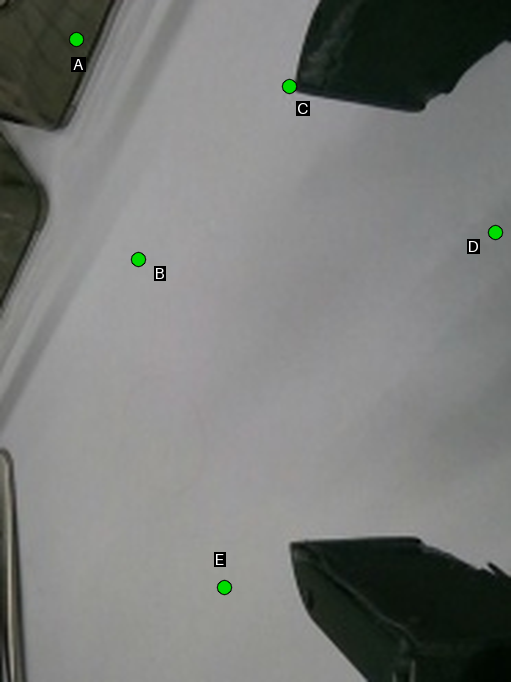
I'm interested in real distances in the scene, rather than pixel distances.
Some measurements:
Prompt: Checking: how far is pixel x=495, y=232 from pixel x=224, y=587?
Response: 5.1 inches

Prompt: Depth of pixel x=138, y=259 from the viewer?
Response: 7.8 inches

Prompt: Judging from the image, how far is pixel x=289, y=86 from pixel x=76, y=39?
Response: 3.3 inches

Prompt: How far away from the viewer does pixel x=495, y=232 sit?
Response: 5.0 inches

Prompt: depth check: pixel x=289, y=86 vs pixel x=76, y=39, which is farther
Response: pixel x=76, y=39

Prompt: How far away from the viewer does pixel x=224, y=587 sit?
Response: 7.1 inches

